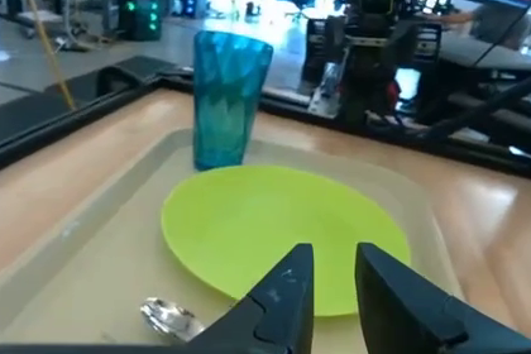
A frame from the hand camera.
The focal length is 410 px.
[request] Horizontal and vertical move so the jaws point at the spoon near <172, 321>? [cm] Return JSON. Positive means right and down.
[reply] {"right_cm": -9.4, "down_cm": 11.9}
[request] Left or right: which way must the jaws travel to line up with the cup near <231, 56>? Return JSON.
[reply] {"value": "left"}
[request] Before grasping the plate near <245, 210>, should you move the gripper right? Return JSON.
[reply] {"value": false}
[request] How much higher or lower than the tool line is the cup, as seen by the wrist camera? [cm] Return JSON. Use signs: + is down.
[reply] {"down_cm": -4.6}
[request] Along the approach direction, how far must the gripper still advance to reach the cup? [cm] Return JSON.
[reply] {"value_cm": 36.7}
